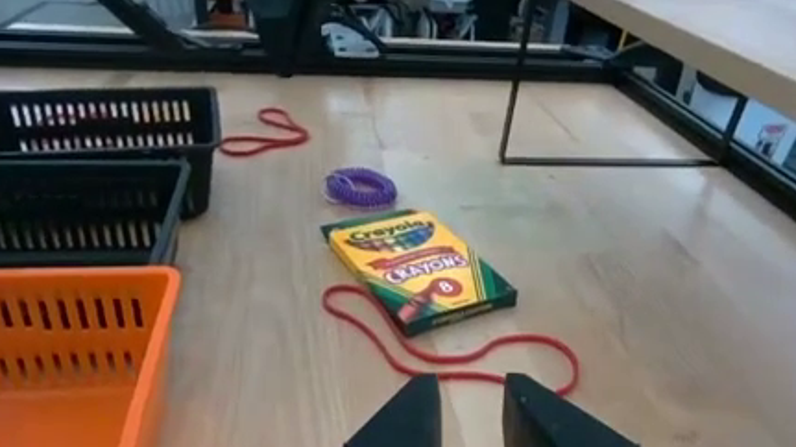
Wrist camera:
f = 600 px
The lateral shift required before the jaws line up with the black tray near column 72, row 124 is 24.9 cm to the left.
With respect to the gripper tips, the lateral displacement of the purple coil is 4.7 cm to the left.
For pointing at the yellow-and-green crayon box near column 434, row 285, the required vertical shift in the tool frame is down.
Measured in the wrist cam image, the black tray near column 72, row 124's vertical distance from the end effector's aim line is 2.1 cm up.
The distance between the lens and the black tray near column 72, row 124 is 41.7 cm.
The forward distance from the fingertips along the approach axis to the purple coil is 33.5 cm.
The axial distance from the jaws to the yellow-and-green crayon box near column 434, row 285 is 21.0 cm.
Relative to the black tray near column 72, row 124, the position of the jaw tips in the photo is lower.
